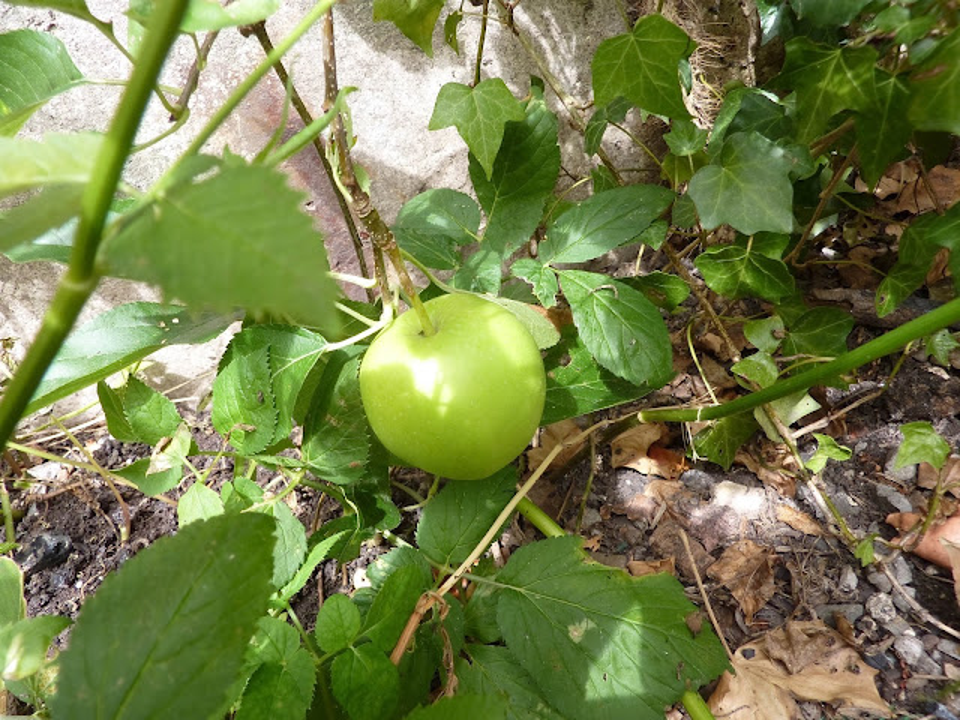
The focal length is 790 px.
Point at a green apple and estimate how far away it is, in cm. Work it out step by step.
Position in the image: (455, 387)
Edges: (363, 401), (545, 375)
Size in the image = √((545 - 363)² + (401 - 375)²) = 184 px
Physical size ≈ 7.4 cm
Depth = focal length · physical size / size in the image = 790 · 7.4 / 184 = 31.8 cm
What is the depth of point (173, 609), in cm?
23.1
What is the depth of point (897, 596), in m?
0.42
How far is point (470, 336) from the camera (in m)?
0.32
